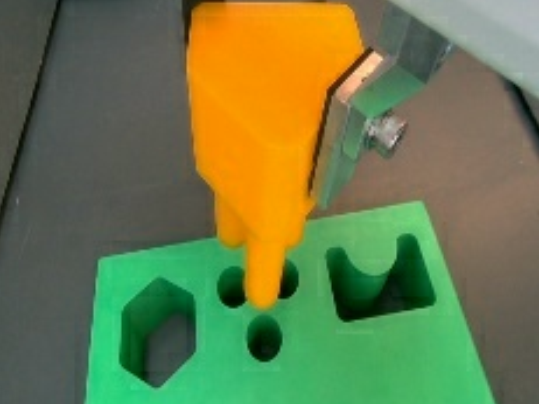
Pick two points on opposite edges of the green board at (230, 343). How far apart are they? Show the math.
True size ≈ 22.9 cm
Edge pixels: (92, 343), (472, 343)
Size in the image = 472 - 92 = 380 px
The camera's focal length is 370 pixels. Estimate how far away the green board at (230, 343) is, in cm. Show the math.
Distance = focal length × true size / size in the image = 370 × 22.9 / 380 = 22.3 cm
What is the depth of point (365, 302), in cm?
26.0
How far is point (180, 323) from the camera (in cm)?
27.7
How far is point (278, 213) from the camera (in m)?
0.139
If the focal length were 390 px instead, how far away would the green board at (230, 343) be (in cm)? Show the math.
Distance = focal length × true size / size in the image = 390 × 22.9 / 380 = 23.5 cm
